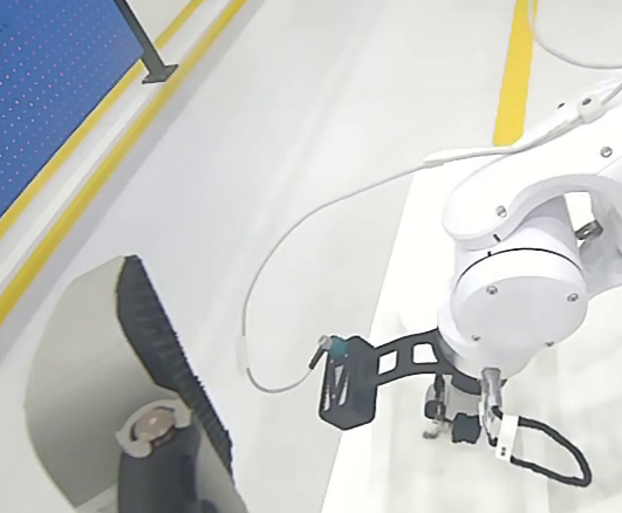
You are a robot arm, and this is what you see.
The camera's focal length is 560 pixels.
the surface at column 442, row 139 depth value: 74.5 in
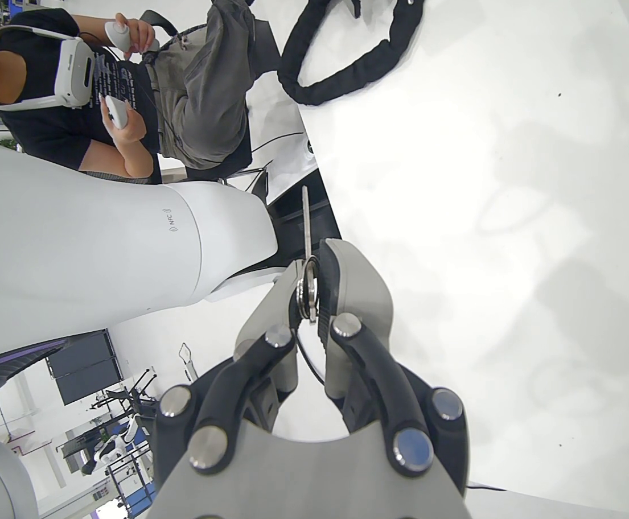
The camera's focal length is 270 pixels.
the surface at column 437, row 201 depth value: 13.4 in
